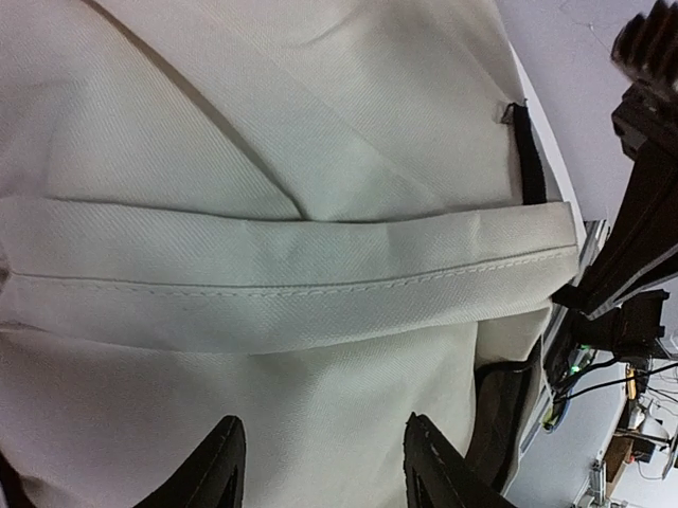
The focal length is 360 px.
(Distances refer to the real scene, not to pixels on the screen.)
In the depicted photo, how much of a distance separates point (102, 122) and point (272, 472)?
0.468 ft

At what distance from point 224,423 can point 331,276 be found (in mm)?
58

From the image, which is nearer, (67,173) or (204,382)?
(67,173)

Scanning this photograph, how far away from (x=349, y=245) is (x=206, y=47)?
0.086 m

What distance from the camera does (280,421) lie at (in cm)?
12.5

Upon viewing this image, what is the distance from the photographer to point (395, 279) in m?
0.122

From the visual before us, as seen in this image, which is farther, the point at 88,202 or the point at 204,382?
the point at 204,382

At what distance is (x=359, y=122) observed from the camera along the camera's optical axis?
132 mm

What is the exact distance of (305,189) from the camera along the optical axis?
122 mm

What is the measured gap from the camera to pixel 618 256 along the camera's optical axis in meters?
0.119

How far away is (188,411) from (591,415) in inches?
28.77

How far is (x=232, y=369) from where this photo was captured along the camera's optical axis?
0.395 feet

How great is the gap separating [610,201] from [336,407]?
56.7 centimetres

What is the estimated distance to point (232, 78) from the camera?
0.364 feet

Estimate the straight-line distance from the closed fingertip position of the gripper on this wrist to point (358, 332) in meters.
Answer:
0.035

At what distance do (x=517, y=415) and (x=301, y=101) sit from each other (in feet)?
0.671

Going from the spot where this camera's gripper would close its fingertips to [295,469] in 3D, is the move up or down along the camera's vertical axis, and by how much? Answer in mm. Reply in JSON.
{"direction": "down", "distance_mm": 39}

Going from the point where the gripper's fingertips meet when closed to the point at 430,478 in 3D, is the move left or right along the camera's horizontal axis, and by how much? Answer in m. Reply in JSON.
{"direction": "right", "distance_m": 0.023}

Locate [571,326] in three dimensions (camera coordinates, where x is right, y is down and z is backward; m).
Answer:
(0.330, 0.108, -0.409)

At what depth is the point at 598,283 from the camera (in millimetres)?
127

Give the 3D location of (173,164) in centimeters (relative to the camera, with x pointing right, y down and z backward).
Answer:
(-5.0, -2.7, -10.6)

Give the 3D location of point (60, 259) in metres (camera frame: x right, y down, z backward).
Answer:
(-0.082, 0.004, -0.089)

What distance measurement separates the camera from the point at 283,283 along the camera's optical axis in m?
0.114

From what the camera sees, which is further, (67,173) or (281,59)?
(281,59)

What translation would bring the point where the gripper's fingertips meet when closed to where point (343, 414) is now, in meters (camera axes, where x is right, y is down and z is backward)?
(0.005, 0.017, -0.044)
